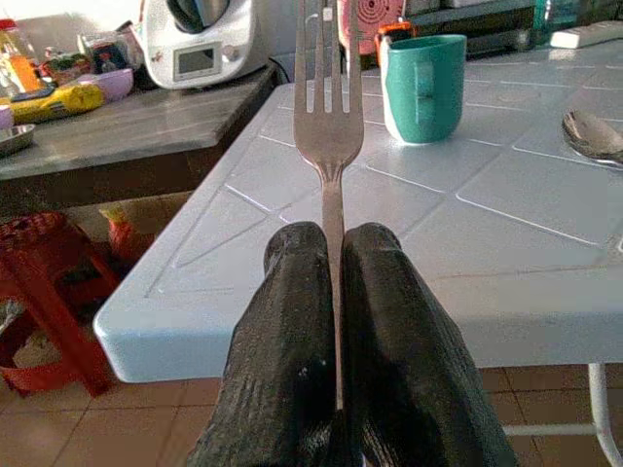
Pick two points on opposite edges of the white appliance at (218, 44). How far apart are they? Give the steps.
Physical size ~ 28.7 cm
Opposite edges: (141, 44), (264, 44)
Size in pixels = 264 - 141 = 123 px
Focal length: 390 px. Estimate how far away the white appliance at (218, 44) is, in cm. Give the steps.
Distance = focal length * physical size / size in pixels = 390 * 28.7 / 123 = 91.0 cm
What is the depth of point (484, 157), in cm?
33.9
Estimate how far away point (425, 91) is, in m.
0.344
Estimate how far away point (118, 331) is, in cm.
21.7
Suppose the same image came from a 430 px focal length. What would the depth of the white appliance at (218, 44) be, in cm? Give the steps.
Distance = focal length * physical size / size in pixels = 430 * 28.7 / 123 = 100.3 cm
